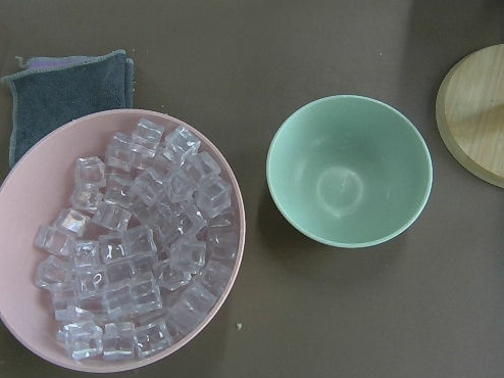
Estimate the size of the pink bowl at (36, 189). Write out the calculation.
True span ~ 19.8 cm
Edge pixels: (17, 338), (212, 143)
Span in pixels = sqrt((212 - 17)**2 + (338 - 143)**2) = 276 px
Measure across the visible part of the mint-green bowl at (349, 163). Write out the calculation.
True span ~ 13.4 cm
Edge pixels: (266, 171), (432, 171)
Span in pixels = 432 - 266 = 166 px
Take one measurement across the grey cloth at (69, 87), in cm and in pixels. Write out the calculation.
True span ~ 13.6 cm
Edge pixels: (12, 116), (130, 58)
Span in pixels = sqrt((130 - 12)**2 + (116 - 58)**2) = 131 px
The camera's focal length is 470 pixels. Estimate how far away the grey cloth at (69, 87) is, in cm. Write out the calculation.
Depth = focal length * true span / span in pixels = 470 * 13.6 / 131 = 48.8 cm
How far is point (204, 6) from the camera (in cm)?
52.0
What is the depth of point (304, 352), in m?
0.40
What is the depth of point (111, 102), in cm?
47.8
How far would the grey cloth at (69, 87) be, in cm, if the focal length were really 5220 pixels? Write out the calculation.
Depth = focal length * true span / span in pixels = 5220 * 13.6 / 131 = 541.9 cm
